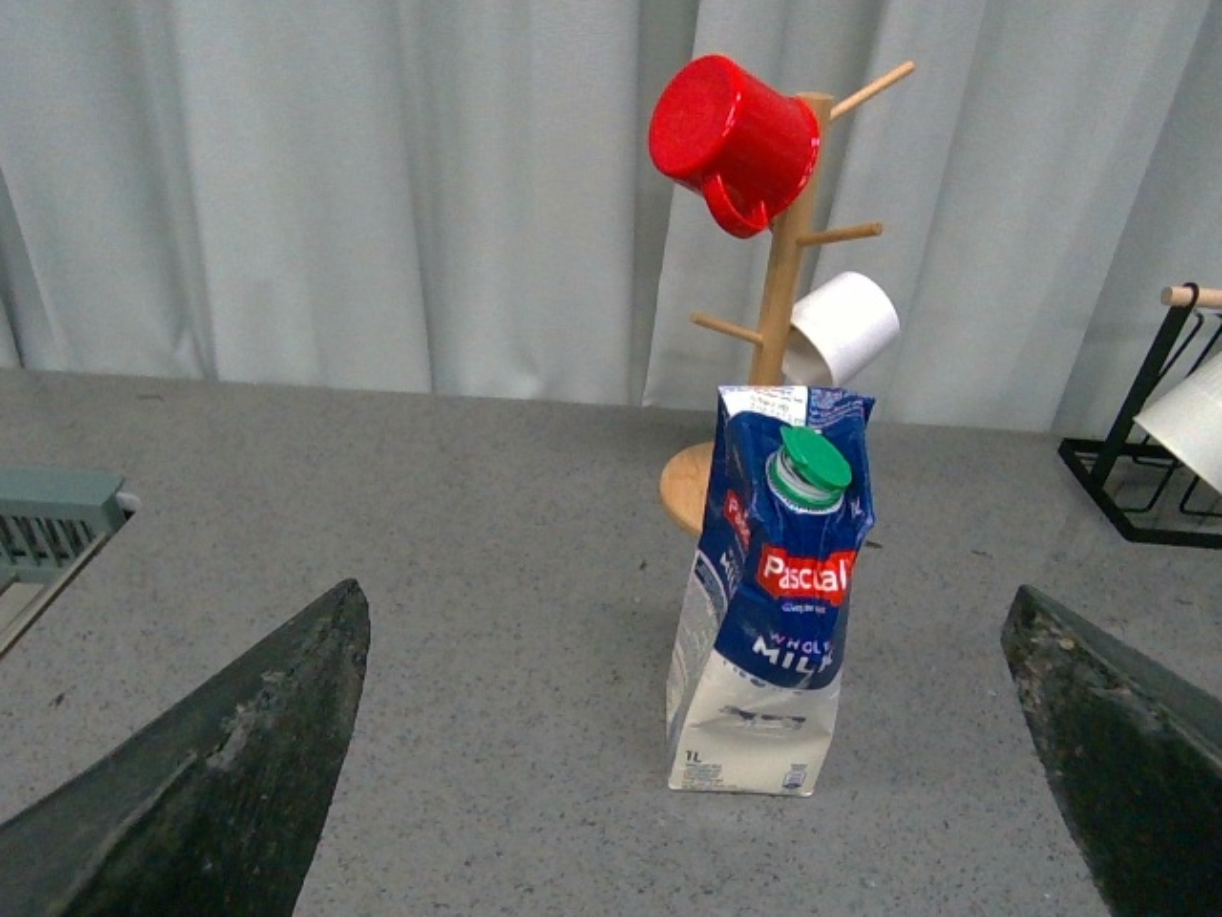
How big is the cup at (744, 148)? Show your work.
Physical size ≈ 9.3 cm
Endpoints: (671, 80), (796, 196)
Size in pixels = sqrt((796 - 671)^2 + (196 - 80)^2) = 171 px
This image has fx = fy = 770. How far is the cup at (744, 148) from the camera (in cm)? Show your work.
Depth = focal length * physical size / size in pixels = 770 * 9.3 / 171 = 41.9 cm
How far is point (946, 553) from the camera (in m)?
0.560
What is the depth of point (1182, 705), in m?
0.075
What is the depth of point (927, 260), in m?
0.636
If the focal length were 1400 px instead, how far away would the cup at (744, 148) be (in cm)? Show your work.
Depth = focal length * physical size / size in pixels = 1400 * 9.3 / 171 = 76.1 cm
